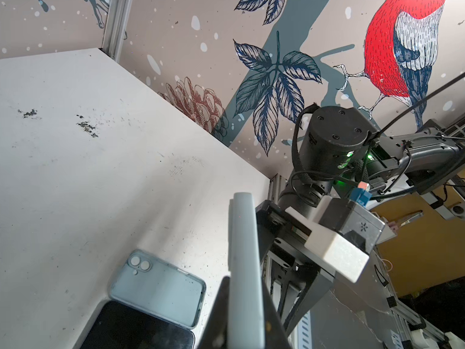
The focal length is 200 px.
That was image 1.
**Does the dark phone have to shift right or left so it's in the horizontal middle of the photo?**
right

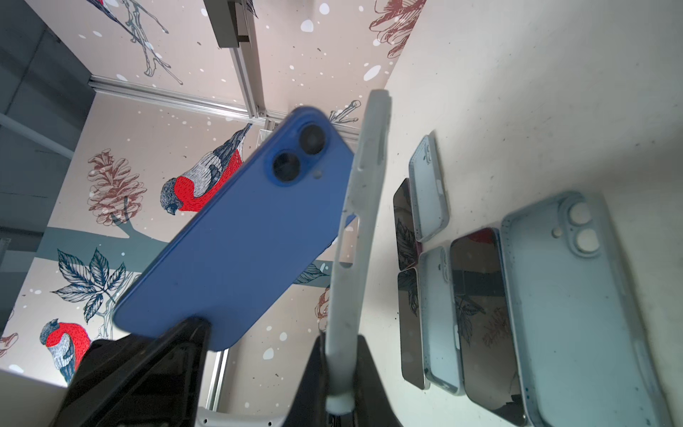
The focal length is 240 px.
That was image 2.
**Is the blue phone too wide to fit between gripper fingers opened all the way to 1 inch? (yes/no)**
yes

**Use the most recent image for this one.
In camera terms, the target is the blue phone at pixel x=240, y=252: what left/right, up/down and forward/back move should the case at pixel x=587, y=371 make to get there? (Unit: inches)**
8 inches left / 3 inches up / 1 inch back

